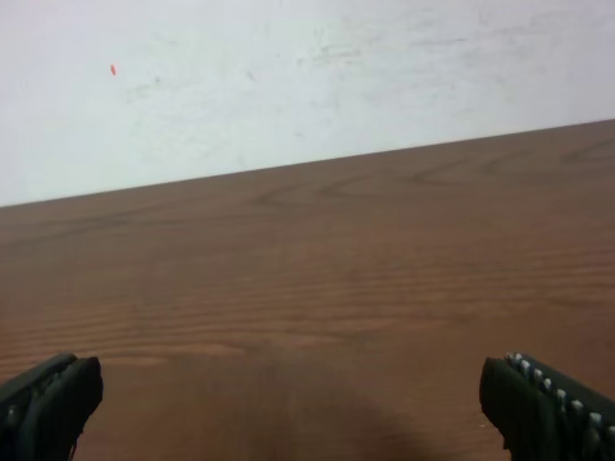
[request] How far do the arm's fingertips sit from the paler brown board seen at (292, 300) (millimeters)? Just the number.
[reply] 273
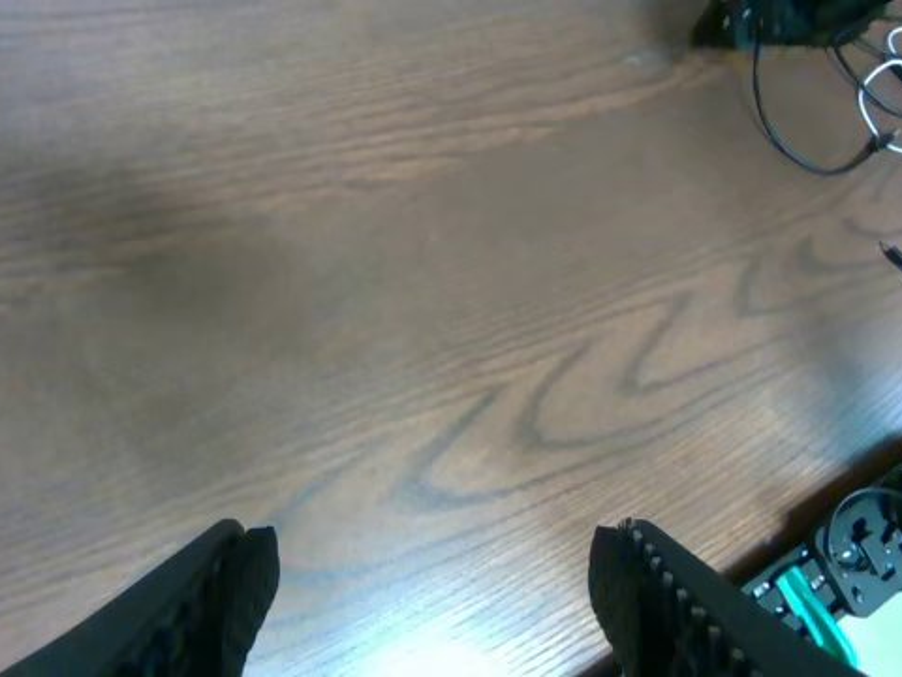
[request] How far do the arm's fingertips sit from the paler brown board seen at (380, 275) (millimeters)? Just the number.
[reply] 378
